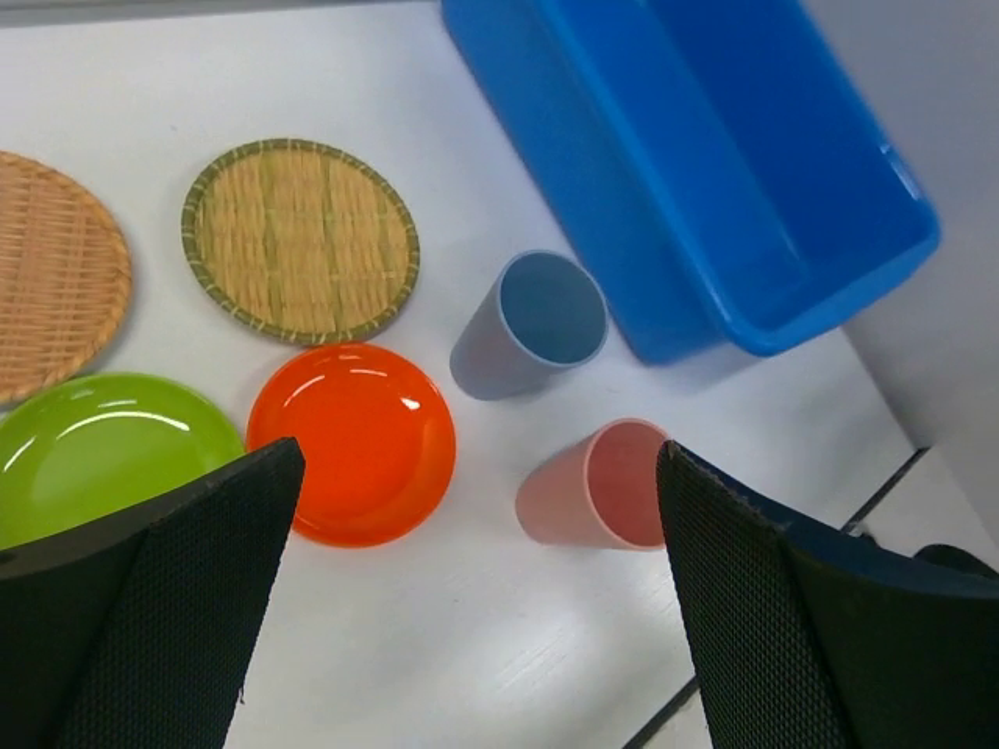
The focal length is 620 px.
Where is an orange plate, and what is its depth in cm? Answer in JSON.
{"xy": [351, 445], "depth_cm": 44.9}
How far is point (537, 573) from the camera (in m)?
0.486
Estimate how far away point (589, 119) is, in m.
0.497
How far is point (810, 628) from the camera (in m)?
0.073
